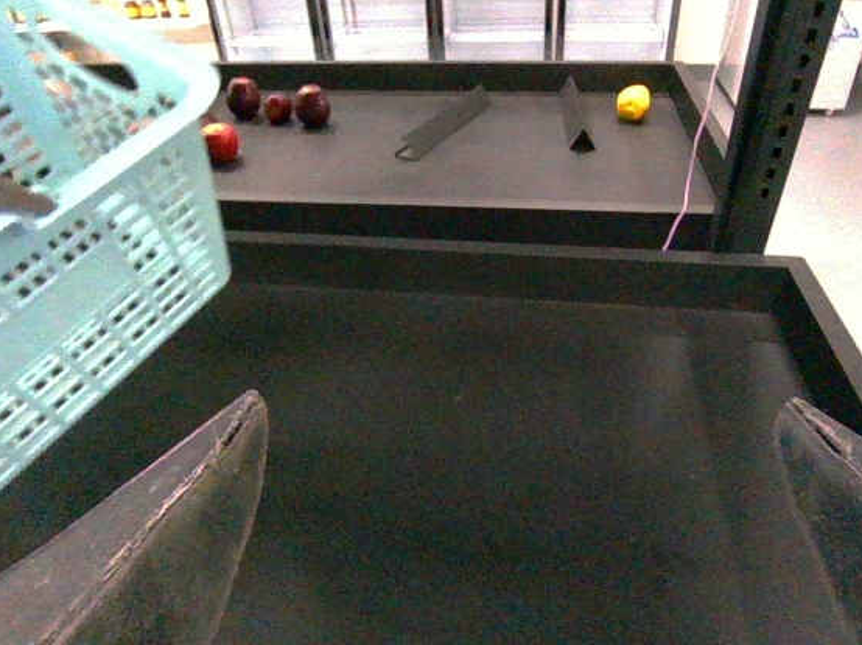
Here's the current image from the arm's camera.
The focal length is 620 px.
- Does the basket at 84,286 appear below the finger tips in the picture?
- no
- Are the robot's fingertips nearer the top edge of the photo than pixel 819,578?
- yes
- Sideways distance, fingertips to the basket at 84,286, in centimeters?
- left 23.4 centimeters
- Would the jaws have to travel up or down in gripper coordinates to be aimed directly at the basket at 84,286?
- down
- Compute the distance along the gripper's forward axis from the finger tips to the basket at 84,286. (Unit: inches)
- approx. 9.2 inches
